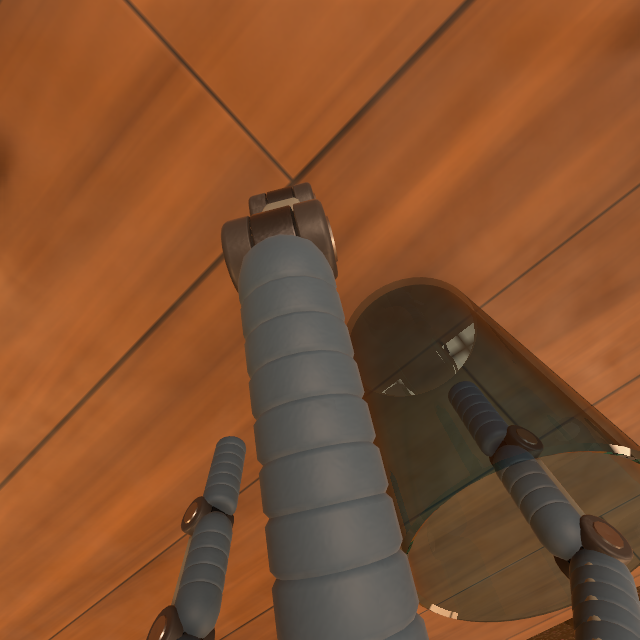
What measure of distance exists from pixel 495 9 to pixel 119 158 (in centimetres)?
16.9

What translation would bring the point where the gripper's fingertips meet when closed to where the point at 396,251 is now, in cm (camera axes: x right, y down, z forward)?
(3.5, -5.6, 1.2)

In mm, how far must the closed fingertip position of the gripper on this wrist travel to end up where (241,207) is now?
86

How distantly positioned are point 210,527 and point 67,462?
0.149m

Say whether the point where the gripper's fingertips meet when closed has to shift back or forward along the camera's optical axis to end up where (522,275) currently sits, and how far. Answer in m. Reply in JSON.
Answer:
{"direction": "forward", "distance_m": 0.024}

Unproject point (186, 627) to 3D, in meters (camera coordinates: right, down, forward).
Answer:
(-0.043, 0.100, 0.117)

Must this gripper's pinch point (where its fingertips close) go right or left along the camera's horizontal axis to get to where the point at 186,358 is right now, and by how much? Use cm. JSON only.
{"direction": "left", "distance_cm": 8.1}

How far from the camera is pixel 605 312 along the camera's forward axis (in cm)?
21.3

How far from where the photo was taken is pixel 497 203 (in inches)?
7.08

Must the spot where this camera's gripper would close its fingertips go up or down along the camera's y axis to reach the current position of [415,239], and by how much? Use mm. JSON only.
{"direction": "up", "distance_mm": 62}

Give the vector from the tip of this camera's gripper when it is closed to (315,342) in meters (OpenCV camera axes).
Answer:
(-0.006, -0.018, -0.128)

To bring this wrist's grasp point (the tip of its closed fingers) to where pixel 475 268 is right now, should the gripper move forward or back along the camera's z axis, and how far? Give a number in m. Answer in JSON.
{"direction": "forward", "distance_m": 0.020}

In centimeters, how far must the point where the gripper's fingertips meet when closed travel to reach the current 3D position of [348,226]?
6.8

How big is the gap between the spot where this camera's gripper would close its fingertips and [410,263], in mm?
68

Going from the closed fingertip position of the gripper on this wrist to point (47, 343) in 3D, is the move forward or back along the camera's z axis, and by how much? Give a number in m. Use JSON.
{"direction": "forward", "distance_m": 0.020}

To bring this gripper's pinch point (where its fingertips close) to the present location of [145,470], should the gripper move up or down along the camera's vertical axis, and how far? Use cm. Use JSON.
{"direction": "down", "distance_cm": 8.0}

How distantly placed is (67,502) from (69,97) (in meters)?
0.249

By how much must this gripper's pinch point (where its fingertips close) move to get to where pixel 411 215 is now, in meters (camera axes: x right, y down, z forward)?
(0.040, -0.073, 0.005)

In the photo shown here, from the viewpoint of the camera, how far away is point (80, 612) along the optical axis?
0.306 metres

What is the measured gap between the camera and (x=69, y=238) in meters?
0.172
